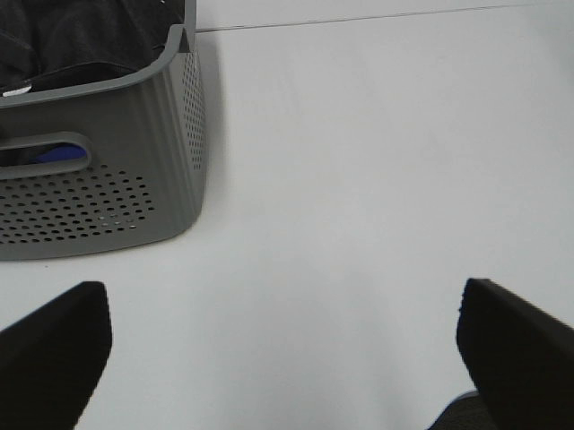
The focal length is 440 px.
* **the grey perforated basket near (135, 178) forward separation from the gripper tips along the approach axis (m):** 0.24
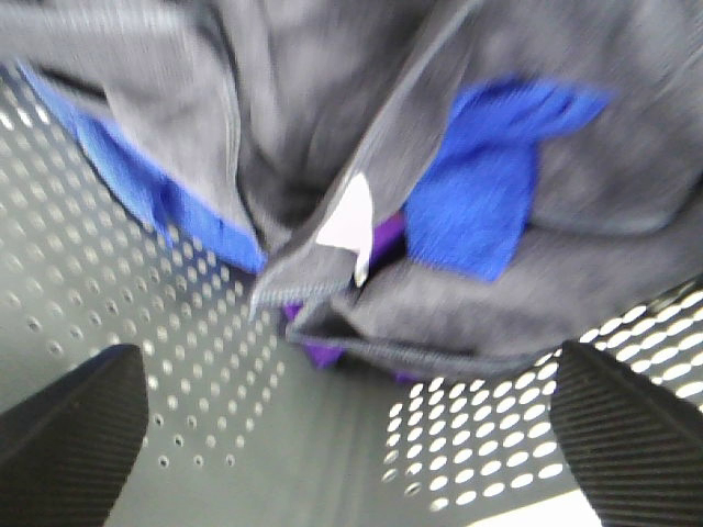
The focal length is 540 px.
* **the white label near (349, 214) forward separation from the gripper tips along the approach axis (m):** 0.06
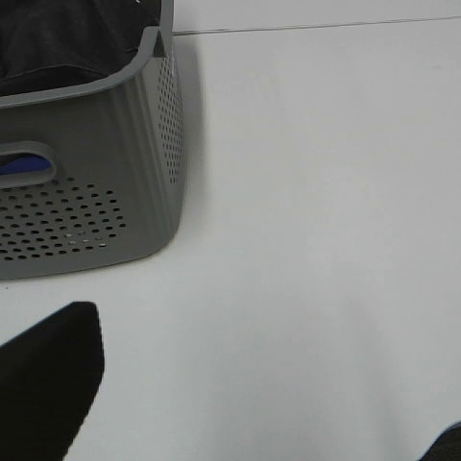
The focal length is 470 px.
* **the grey perforated basket near (91, 182) forward separation from the gripper tips along the approach axis (m):** 0.22
